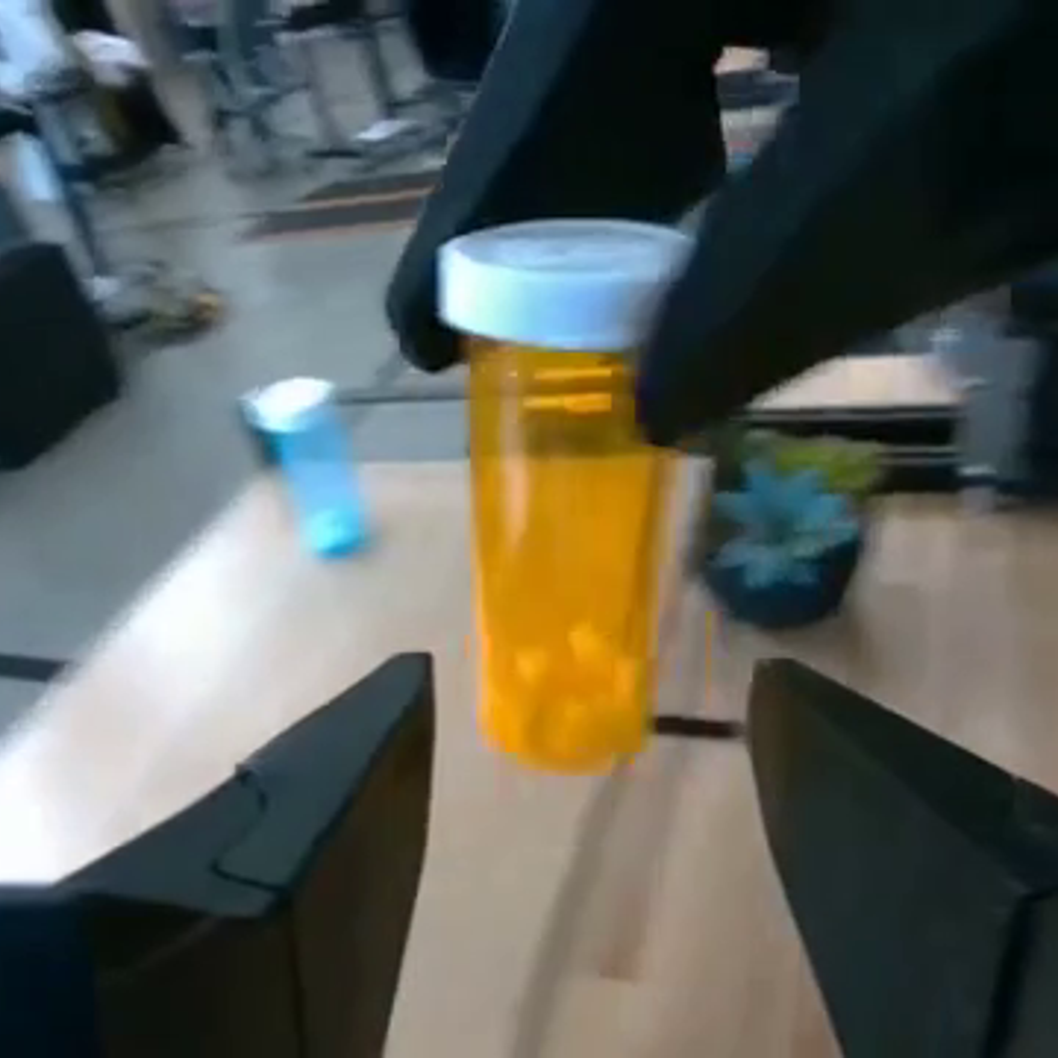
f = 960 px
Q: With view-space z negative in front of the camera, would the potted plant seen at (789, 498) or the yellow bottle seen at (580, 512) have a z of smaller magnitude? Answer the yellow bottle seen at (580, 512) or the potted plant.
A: the yellow bottle
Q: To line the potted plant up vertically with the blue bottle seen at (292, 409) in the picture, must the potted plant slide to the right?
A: no
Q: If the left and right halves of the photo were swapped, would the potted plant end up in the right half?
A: no
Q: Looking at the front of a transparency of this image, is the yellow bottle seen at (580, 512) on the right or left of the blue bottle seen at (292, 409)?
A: right
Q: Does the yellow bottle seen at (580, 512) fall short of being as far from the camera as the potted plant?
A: yes
